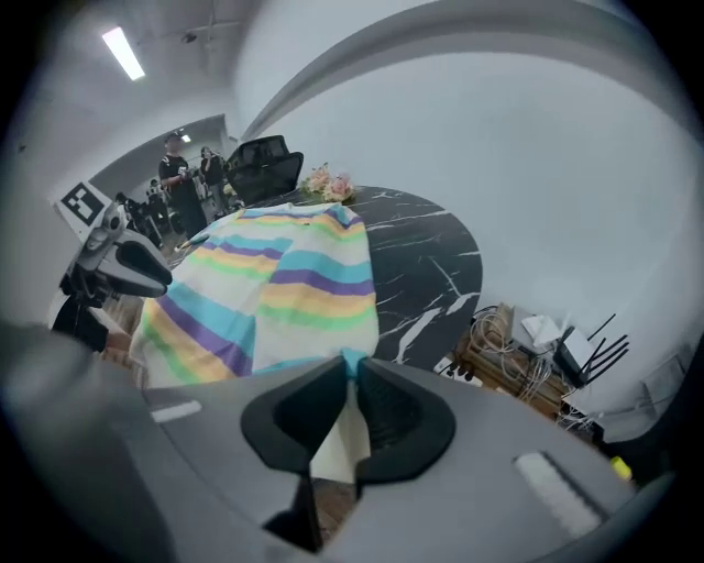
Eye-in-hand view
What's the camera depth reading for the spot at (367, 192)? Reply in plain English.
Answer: The camera sees the spot at (367, 192) at a depth of 55.9 cm.
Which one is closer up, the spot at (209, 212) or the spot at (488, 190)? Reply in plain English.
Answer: Depth-wise, of the spot at (209, 212) and the spot at (488, 190), the nearer is the spot at (488, 190).
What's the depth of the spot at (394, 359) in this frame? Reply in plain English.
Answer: From the lens, the spot at (394, 359) is about 14.1 cm away.
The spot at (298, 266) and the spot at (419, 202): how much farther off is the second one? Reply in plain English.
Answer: The distance from the camera to the spot at (419, 202) minus the distance to the spot at (298, 266) comes out to 25.0 cm.
